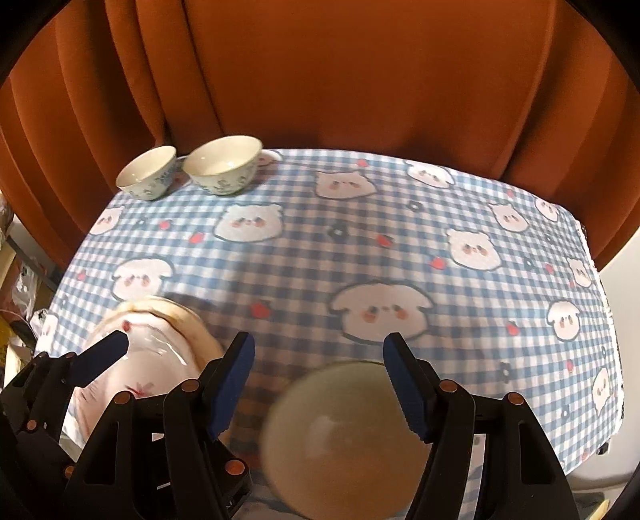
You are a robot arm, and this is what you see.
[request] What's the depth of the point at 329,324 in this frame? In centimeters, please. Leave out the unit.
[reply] 25.8
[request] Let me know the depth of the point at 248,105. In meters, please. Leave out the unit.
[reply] 0.364
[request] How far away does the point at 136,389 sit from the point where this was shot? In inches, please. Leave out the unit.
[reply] 7.1
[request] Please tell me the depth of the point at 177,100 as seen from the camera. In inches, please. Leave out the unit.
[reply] 12.6
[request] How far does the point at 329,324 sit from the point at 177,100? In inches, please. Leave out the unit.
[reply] 18.8
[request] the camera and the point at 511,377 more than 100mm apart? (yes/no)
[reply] Yes.
